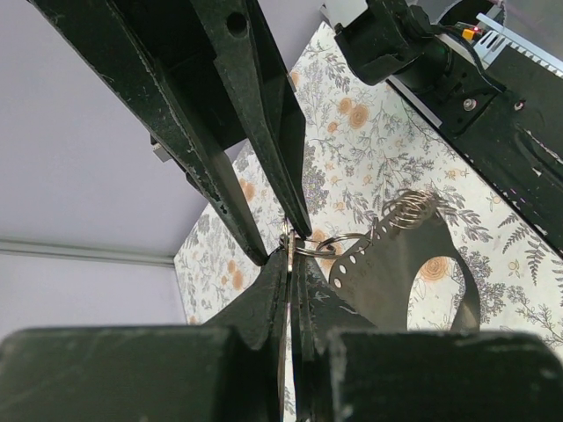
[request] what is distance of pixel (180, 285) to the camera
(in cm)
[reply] 98.0
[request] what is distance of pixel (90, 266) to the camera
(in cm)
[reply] 92.9
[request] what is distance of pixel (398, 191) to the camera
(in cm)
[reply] 50.3
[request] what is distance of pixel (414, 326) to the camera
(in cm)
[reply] 45.0
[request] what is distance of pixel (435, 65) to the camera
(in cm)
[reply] 44.1
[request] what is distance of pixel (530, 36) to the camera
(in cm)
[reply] 39.8
